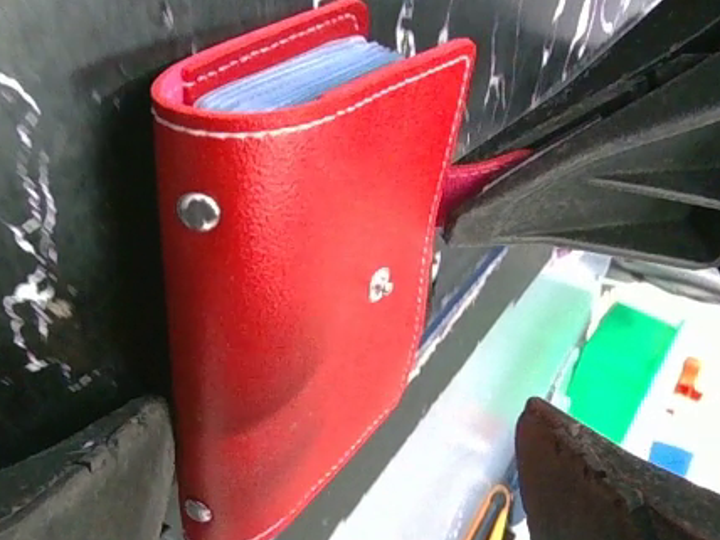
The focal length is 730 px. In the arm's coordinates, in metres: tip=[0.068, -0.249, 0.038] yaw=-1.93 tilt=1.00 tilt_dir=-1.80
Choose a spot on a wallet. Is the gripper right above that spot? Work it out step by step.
Wallet: at (310, 189)
Spot straight below the gripper: (306, 380)
Offset right in the picture ≈ 0.003 m
Offset up in the picture ≈ 0.045 m
Picture right, in the arm's axes = (cos(yaw), sin(yaw)) = (cos(-1.93), sin(-1.93)) = (-0.352, -0.936)
Picture up, in the arm's axes = (-sin(yaw), cos(yaw)) = (0.936, -0.352)
Move = offset right × picture right + offset up × picture up = 0.003 × (-0.352, -0.936) + 0.045 × (0.936, -0.352) = (0.041, -0.019) m
Target = tip + move = (0.068, -0.249) + (0.041, -0.019) = (0.109, -0.268) m
Length of the move = √(0.041² + (-0.019)²) = 0.045 m
Lined up (within 0.02 m)? 0.045 ≥ 0.02, so no
